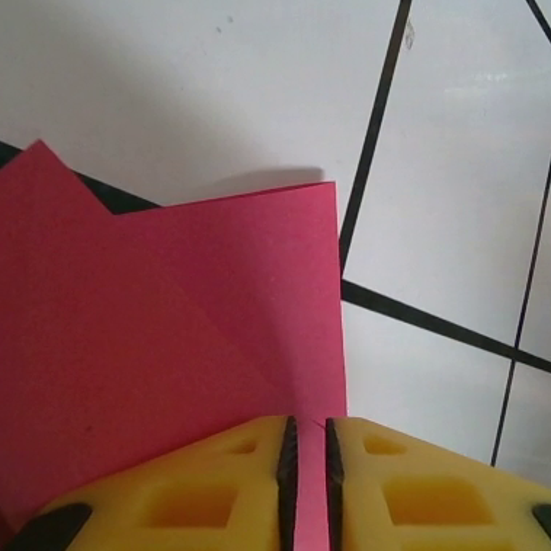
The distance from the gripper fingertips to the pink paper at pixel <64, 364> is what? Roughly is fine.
4 cm
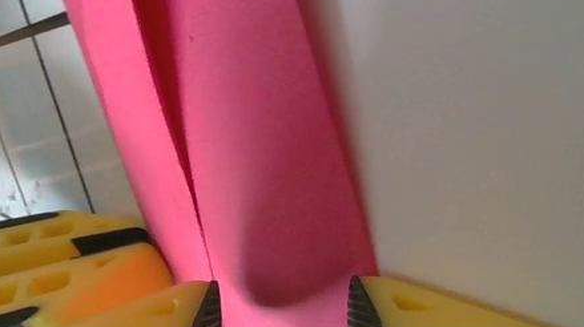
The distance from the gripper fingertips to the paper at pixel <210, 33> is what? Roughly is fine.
5 cm
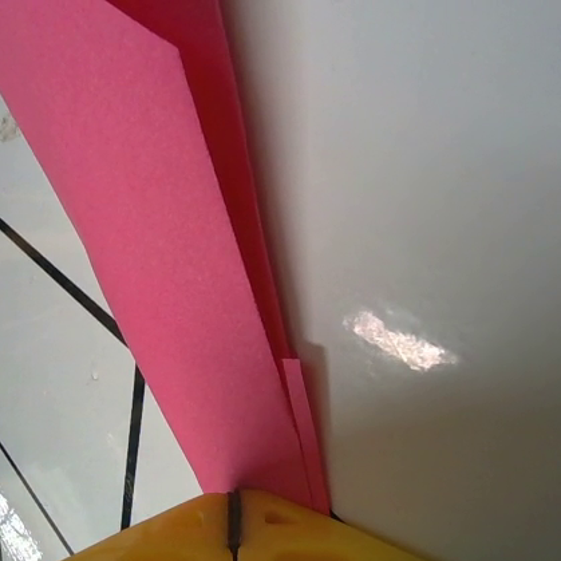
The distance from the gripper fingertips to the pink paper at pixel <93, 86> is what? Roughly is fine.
8 cm
